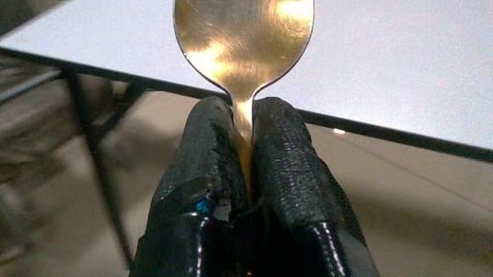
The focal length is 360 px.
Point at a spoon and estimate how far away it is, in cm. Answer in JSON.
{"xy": [243, 1], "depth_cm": 11.3}
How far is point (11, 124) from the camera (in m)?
0.760
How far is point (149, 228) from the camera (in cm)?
6.2
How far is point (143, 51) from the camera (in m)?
0.435
